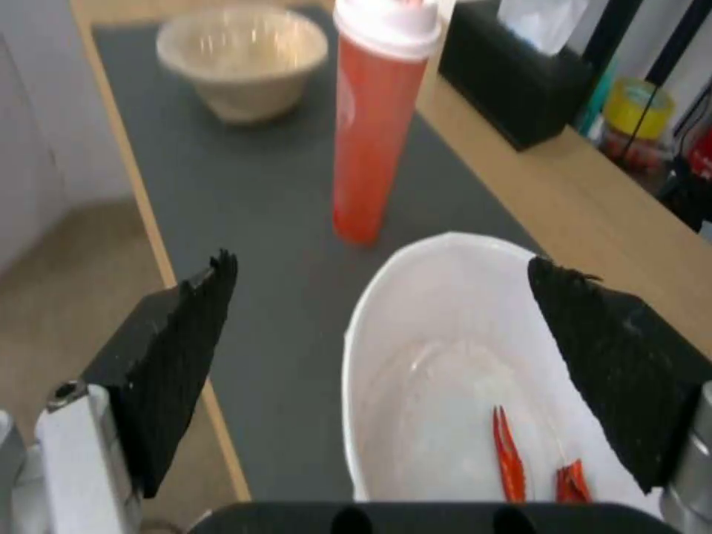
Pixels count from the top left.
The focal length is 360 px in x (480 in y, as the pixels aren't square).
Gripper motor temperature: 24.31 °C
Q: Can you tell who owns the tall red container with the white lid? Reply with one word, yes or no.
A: No
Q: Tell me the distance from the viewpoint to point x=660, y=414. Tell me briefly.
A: 0.078 meters.
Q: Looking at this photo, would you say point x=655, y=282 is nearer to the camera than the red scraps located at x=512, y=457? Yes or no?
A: No
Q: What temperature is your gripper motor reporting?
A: My gripper motor is reporting 24.31 °C.
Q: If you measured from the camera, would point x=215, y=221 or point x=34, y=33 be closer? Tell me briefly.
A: Going with point x=215, y=221.
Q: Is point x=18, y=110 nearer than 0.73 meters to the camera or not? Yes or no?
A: No
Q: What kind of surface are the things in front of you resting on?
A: They are on a light wooden table with a dark grey mat on it.
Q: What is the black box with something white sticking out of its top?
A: It looks like a tissue box with a tissue poking out.
